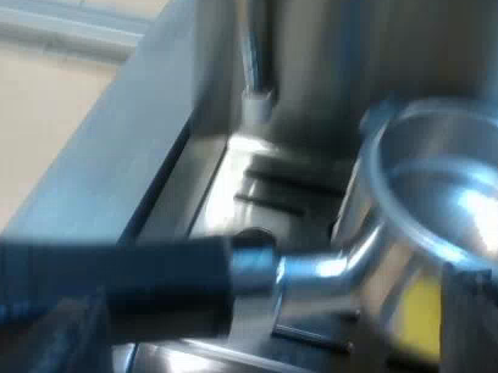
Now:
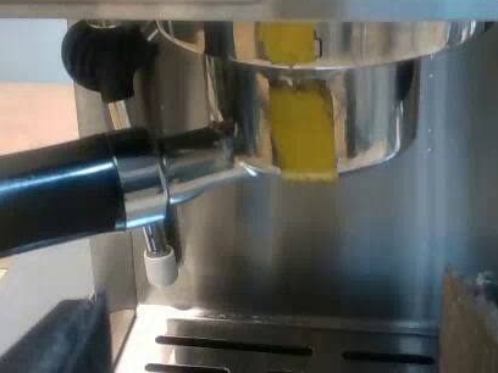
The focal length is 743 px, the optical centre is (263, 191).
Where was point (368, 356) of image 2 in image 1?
hidden
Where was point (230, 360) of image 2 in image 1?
[310, 201]
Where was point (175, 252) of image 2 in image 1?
[270, 95]
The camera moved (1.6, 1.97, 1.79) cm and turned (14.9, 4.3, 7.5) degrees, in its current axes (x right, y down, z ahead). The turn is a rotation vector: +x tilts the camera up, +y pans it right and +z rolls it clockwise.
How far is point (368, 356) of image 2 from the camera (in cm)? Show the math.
In image 1: hidden, so can't triangulate
Depth by eye ≈ 30.9 cm
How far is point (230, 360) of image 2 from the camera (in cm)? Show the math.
In image 1: (310, 201)
Lens distortion: small
With the camera's turn undone = (310, 201) rotated by (-14.9, -4.3, -7.5) degrees = (269, 396)
Shift in x = 269 − 230 = 39 px
Pixels from centre = 269 − 263 = 6 px
Depth = (focal length × move right − pixels from centre × move ahead) ÷ shift = (743 × 1.6 − 6 × 1.79) ÷ 39 = (1188.8 − 10.74) ÷ 39 = 1178.06 ÷ 39 = 30.2 cm
